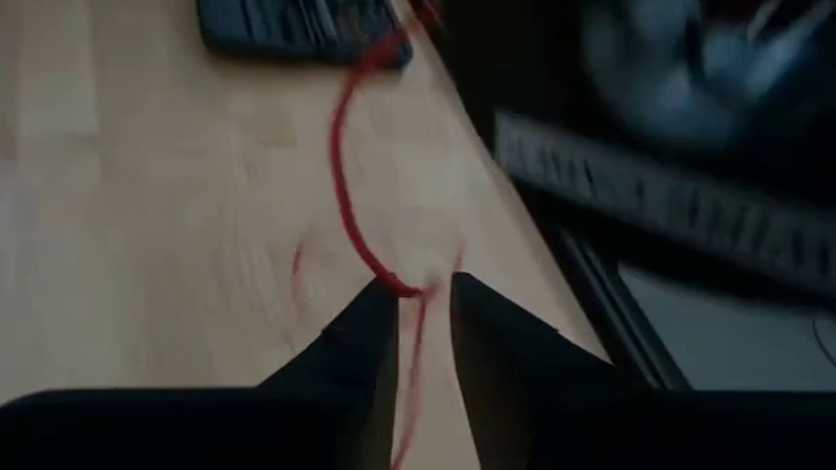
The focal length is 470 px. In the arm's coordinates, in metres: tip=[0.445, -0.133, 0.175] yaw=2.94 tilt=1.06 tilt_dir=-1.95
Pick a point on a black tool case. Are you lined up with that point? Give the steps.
Black tool case: at (292, 5)
Where the gripper would land if it went straight down: (298, 447)
Gap right in the image: about -0.051 m
Gap up in the image: about 0.345 m
Image right, in the arm's axes = (cos(yaw), sin(yaw)) = (cos(2.94), sin(2.94)) = (-0.980, 0.200)
Image up, in the arm's axes = (-sin(yaw), cos(yaw)) = (-0.200, -0.980)
Move = gap right * image right + gap up * image up = -0.051 * (-0.980, 0.200) + 0.345 * (-0.200, -0.980) = (-0.019, -0.348) m
New position = tip + move = (0.445, -0.133) + (-0.019, -0.348) = (0.426, -0.481) m
Length of the move = sqrt((-0.019)^2 + (-0.348)^2) = 0.349 m
Lined up (within 0.02 m)? 0.349 >= 0.02, so no
